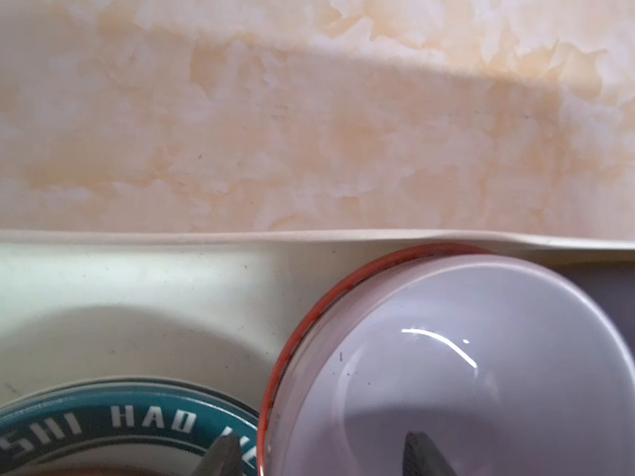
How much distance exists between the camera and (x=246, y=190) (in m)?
0.165

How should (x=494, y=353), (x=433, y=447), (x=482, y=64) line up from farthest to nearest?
(x=482, y=64), (x=494, y=353), (x=433, y=447)

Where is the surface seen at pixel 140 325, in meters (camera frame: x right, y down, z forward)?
(-0.073, 0.034, 0.153)

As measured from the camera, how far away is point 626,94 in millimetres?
215

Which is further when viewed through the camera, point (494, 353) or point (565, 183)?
point (565, 183)

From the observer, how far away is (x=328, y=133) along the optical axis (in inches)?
6.85

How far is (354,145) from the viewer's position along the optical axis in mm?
177

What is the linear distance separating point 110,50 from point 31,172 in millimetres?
55

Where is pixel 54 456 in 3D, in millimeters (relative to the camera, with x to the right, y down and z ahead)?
(-93, 72, 129)

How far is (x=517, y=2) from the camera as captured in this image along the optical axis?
0.197m

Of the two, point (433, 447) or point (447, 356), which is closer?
point (433, 447)

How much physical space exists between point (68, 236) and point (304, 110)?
0.109m

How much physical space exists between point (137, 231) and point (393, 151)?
120 millimetres

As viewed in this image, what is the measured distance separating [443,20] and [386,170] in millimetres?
76

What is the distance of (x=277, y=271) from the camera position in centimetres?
16.5

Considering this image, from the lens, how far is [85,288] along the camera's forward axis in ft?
0.484

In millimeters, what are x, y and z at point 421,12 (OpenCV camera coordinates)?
(51, -102, 184)

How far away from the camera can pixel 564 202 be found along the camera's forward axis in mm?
206

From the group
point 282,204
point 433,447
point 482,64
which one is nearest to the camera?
point 433,447

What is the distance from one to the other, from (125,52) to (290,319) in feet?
0.410

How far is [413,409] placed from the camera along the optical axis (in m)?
0.158

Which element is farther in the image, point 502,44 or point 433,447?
point 502,44

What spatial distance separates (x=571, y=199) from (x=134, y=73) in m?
0.226
